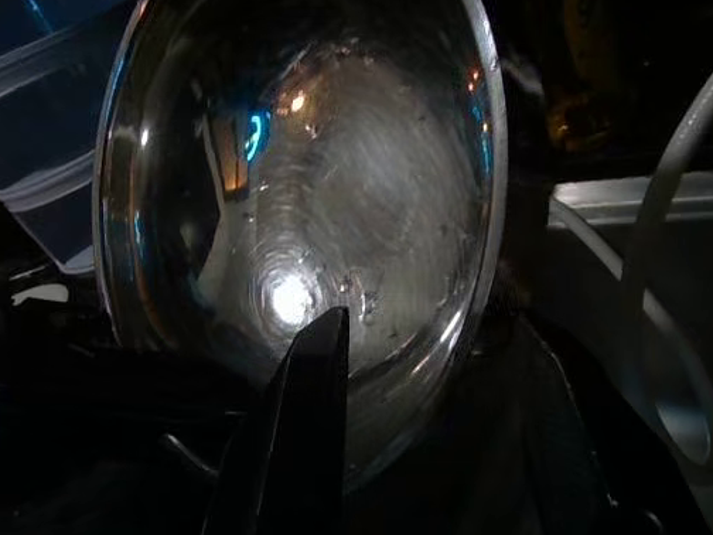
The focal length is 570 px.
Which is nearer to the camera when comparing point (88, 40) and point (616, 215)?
point (616, 215)

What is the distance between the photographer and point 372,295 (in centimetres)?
16.6

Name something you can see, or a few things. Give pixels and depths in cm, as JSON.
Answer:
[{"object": "bowl", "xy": [343, 163], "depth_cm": 17.6}]

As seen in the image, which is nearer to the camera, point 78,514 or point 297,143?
point 297,143

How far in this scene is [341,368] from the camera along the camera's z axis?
9.3 cm

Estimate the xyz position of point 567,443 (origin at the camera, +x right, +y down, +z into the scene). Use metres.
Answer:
(0.029, 0.024, 0.078)

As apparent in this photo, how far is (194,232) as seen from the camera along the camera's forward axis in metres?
0.213

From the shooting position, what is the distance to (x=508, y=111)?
4.08 inches

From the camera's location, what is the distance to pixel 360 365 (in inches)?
6.37

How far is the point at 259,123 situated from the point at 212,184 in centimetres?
3.0

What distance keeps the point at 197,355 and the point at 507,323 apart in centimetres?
13.0

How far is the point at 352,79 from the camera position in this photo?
0.167 metres

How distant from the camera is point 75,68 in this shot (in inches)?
20.95

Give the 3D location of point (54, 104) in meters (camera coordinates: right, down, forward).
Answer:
(-0.281, -0.152, 0.537)

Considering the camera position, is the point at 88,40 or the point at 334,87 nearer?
the point at 334,87

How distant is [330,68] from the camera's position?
173mm

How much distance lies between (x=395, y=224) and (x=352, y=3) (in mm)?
62

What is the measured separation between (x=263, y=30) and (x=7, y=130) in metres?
0.468
